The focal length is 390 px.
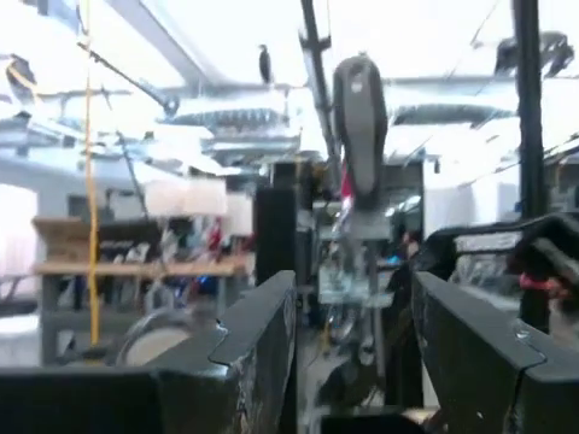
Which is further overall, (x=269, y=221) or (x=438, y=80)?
(x=438, y=80)

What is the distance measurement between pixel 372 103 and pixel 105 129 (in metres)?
5.786

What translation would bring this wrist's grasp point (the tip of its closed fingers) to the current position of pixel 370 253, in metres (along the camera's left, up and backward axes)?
(-0.031, -0.003, -0.133)

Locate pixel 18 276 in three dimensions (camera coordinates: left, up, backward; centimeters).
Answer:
(257.0, -57.1, -394.7)

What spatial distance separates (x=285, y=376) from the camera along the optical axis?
8.9 cm

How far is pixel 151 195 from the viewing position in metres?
2.234

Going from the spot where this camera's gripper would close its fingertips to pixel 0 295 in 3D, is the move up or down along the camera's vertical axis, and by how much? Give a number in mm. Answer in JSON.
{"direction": "down", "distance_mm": 706}

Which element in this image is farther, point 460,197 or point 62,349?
point 460,197

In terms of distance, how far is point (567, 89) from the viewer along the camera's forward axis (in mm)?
3948

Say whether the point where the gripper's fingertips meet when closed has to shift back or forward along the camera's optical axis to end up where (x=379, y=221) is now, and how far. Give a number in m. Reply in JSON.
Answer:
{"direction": "forward", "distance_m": 0.127}

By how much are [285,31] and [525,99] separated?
3.601m

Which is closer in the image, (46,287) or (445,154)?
(46,287)

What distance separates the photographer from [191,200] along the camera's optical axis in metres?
2.184

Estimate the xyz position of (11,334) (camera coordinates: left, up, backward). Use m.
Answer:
(1.690, -0.720, -2.528)

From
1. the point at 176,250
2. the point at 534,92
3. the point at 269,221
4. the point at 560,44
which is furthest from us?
the point at 560,44

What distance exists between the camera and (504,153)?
4.588m

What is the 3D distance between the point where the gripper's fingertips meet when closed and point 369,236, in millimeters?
133

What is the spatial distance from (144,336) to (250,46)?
408.4 cm

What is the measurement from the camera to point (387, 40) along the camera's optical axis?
149.16 inches

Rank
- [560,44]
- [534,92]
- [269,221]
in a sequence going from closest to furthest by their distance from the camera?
[269,221]
[534,92]
[560,44]

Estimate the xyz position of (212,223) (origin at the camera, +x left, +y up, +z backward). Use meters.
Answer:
(0.434, -0.039, -2.306)

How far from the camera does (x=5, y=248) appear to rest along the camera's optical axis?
13.426ft

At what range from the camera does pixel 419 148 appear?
4.984 m

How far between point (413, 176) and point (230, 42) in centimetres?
266.3

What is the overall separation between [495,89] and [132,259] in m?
4.214

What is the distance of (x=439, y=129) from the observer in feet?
15.465

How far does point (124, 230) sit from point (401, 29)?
9.947ft
